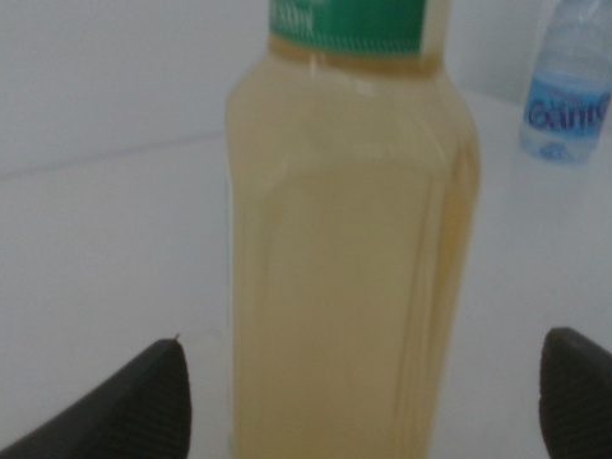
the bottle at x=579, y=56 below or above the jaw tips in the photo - above
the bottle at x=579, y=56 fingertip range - 40.3 centimetres
